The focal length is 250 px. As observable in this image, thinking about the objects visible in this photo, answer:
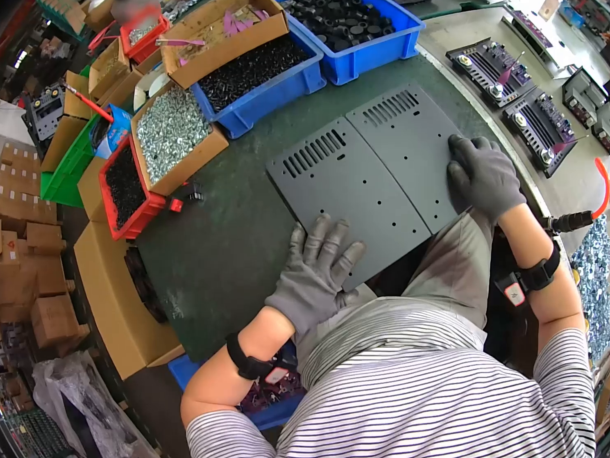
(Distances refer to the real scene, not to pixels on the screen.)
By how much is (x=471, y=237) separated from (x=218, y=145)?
53.8cm

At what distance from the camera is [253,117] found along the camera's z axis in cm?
39.9

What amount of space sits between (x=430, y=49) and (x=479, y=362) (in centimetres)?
56.6

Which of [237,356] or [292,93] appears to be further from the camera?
[292,93]

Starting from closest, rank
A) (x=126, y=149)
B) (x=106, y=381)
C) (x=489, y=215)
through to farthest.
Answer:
(x=489, y=215)
(x=126, y=149)
(x=106, y=381)

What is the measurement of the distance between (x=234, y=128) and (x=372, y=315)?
40.0 centimetres

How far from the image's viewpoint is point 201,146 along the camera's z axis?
380 mm

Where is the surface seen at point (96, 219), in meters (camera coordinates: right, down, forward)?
(-0.760, -0.049, 0.683)

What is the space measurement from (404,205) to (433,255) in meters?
0.24

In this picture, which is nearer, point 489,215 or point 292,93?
point 489,215

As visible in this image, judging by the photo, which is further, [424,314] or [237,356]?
[424,314]

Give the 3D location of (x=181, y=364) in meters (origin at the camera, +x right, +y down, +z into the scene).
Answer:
(-0.382, 0.404, 0.620)

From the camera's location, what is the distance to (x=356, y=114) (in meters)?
0.37

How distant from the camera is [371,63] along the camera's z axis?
1.235ft

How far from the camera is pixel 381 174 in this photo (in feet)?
1.16

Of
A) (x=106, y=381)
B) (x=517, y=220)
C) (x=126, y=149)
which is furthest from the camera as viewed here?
(x=106, y=381)

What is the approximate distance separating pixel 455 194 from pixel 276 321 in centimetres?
31.1

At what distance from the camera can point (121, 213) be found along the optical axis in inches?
16.82

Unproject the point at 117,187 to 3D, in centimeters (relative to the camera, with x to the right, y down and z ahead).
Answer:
(-41.4, -9.7, 43.8)

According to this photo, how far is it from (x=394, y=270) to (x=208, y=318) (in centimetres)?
43.5

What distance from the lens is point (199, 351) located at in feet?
1.28

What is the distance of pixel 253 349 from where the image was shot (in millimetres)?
297

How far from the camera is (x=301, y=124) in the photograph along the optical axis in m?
0.40
